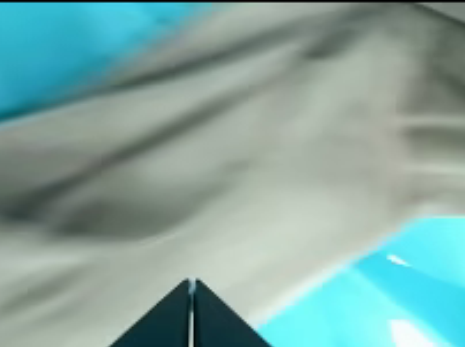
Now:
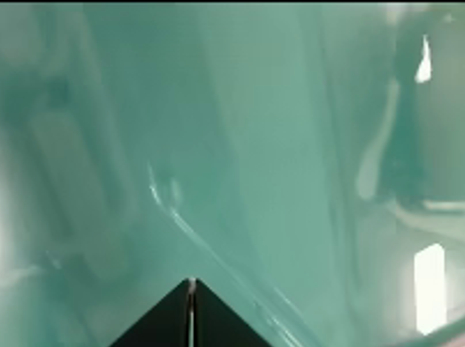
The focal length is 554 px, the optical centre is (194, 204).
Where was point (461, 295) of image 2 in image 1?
out of view
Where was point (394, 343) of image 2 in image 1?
out of view
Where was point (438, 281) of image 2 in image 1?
out of view
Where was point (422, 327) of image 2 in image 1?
out of view
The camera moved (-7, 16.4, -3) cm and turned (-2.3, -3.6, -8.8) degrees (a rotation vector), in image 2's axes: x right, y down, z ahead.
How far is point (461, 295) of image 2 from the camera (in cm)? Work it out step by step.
In image 1: out of view, so can't triangulate
Depth by eye ≈ 49.3 cm
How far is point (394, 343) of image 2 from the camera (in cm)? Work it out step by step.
In image 1: out of view, so can't triangulate
Depth by eye ≈ 48.5 cm
